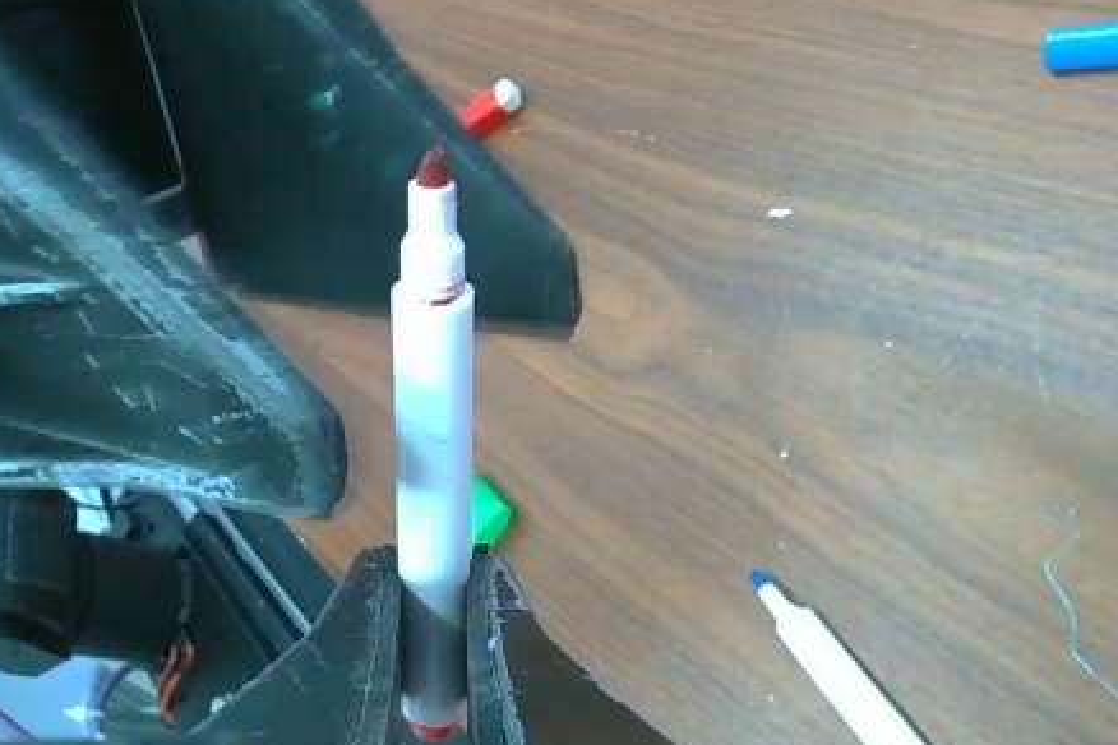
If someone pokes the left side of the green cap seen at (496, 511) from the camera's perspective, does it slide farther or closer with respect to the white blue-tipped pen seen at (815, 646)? closer
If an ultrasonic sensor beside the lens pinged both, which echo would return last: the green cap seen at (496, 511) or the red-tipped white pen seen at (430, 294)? the green cap
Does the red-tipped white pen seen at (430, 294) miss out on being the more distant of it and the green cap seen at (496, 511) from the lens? yes
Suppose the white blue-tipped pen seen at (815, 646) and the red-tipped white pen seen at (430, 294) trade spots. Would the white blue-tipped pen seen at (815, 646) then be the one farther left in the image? yes
